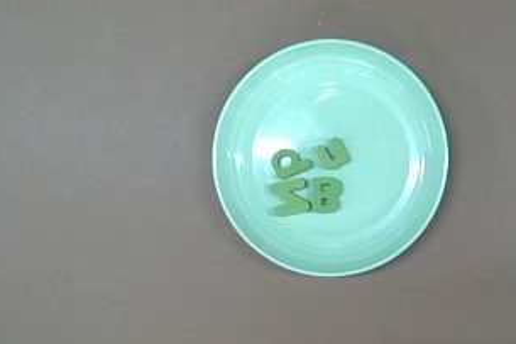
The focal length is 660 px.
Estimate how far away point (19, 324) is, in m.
0.600
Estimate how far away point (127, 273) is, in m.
0.593
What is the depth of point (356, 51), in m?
0.552
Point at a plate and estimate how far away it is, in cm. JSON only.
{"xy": [335, 110], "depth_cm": 57.1}
